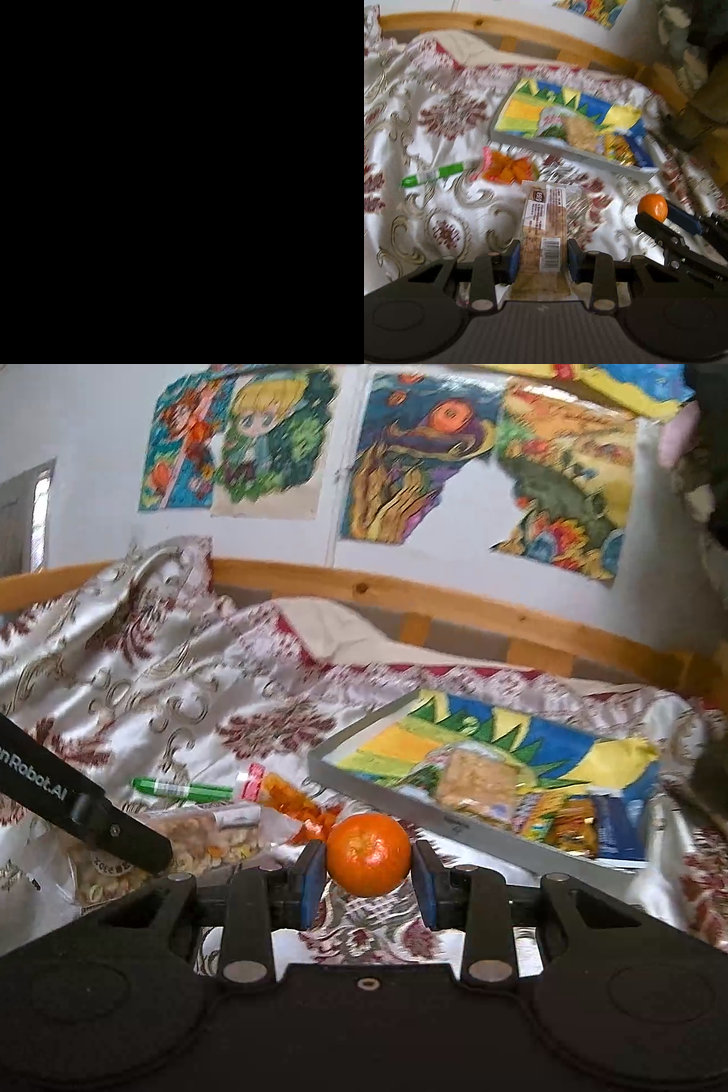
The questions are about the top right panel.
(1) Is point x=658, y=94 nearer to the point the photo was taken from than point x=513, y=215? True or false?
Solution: False
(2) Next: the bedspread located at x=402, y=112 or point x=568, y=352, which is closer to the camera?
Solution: The nearer one is point x=568, y=352.
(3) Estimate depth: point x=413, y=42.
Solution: That's 13.5 in.
